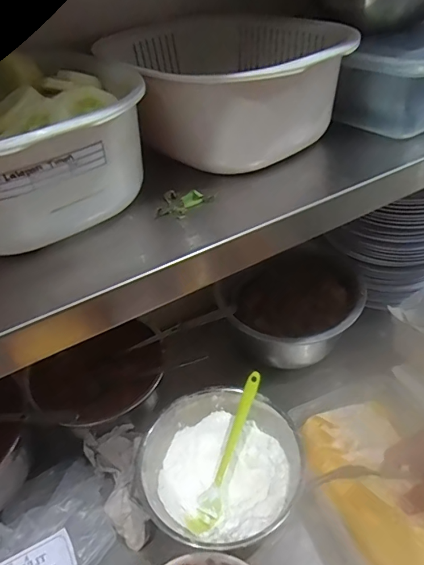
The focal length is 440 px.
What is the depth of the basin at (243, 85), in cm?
43.5
